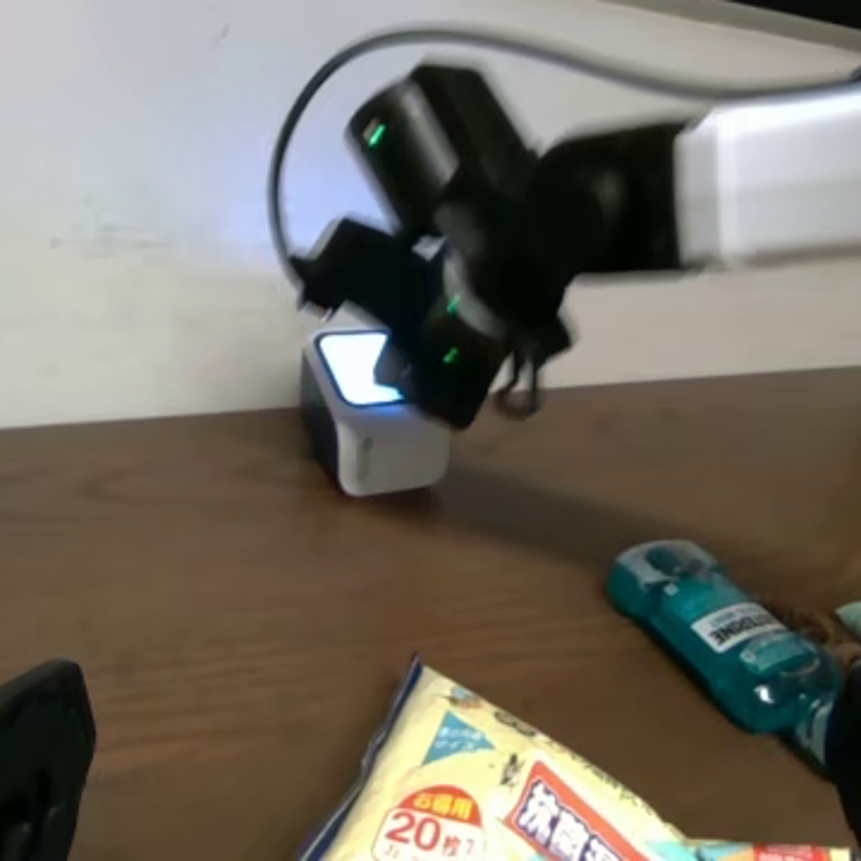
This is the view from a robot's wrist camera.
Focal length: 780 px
planar TCP move to the snack bag at <474, 790> (millimeters) ... 8 to the right; 179 down
forward fingertip travel left to the snack bag at <474, 790> (millimeters) ... 133
